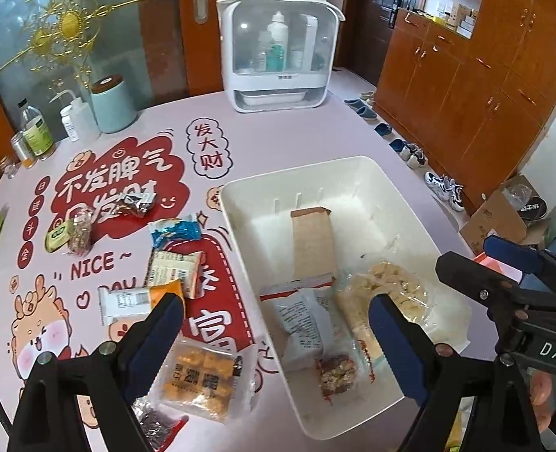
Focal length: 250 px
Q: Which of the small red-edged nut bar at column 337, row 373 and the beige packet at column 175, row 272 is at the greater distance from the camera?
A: the beige packet
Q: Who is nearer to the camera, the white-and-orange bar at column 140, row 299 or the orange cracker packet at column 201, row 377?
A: the orange cracker packet
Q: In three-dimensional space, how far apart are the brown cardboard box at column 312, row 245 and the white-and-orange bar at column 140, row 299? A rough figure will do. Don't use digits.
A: twenty-four centimetres
